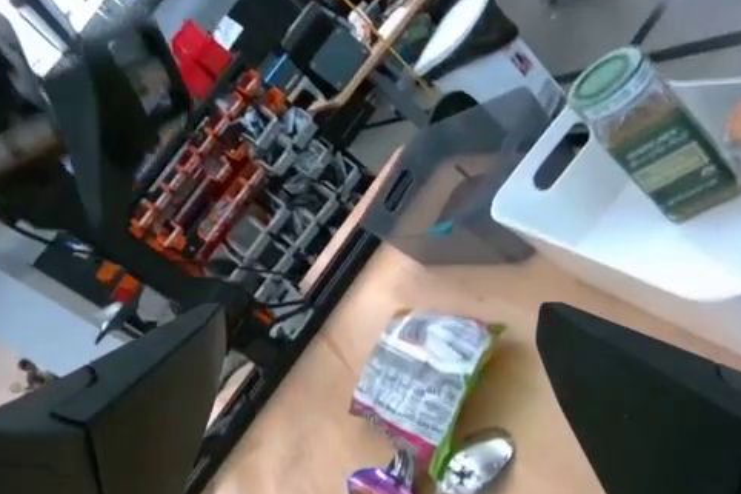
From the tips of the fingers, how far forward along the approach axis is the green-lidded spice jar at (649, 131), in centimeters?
Approx. 18.4cm.
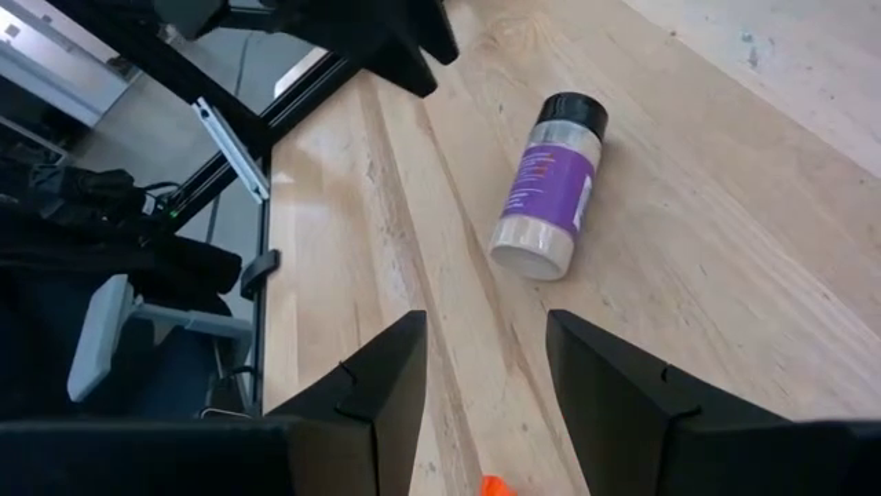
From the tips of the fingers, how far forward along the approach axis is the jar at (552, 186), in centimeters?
Approx. 15.3cm.
